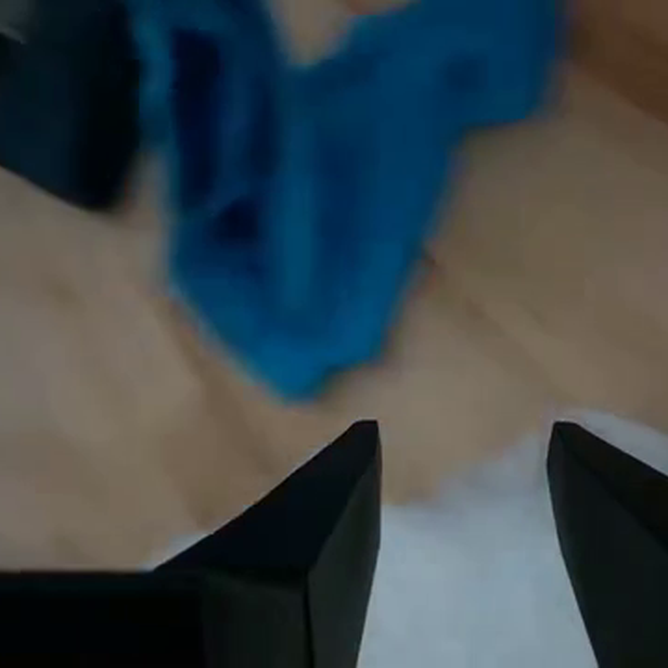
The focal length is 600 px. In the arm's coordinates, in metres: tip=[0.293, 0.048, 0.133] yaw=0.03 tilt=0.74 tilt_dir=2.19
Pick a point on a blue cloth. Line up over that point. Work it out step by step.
Blue cloth: pixel (383, 121)
Where the gripper would land: (604, 462)
Gap right in the picture ≈ -0.091 m
Gap up in the picture ≈ 0.168 m
Picture right, in the arm's axes = (cos(yaw), sin(yaw)) = (cos(0.03), sin(0.03)) = (1.000, 0.030)
Picture up, in the arm's axes = (-sin(yaw), cos(yaw)) = (-0.030, 1.000)
Move = gap right * picture right + gap up * picture up = -0.091 * (1.000, 0.030) + 0.168 * (-0.030, 1.000) = (-0.096, 0.165) m
New position = tip + move = (0.293, 0.048) + (-0.096, 0.165) = (0.197, 0.213) m
Length of the move = sqrt((-0.096)^2 + 0.165^2) = 0.191 m
Lined up already (within 0.02 m)? 0.191 >= 0.02, so no
